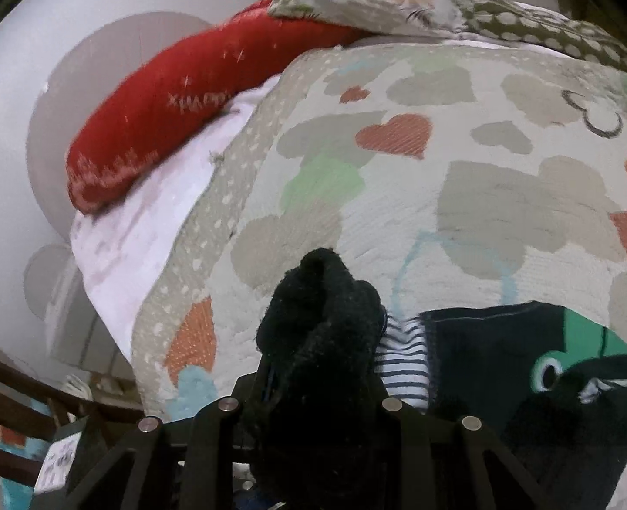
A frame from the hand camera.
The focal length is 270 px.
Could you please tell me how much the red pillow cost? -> I'm sorry, but the photo doesn't show what the red pillow cost, so I can't tell.
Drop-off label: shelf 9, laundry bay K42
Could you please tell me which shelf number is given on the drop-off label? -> Shelf 9
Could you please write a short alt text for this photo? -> A gripper holds fuzzy black fabric above a bed with a patterned quilt and several pillows.
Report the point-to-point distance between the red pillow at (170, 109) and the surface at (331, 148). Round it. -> 45 cm
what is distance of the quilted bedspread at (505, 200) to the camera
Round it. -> 18 cm
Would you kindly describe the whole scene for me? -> A bed is covered with a pale quilt decorated with hearts and cloud-like shapes, with a red pillow and patterned pillows towards the top. In the foreground, a black gripper is at a bunched piece of fuzzy black fabric, and dark clothing with a striped part and a green design lies on the bed.
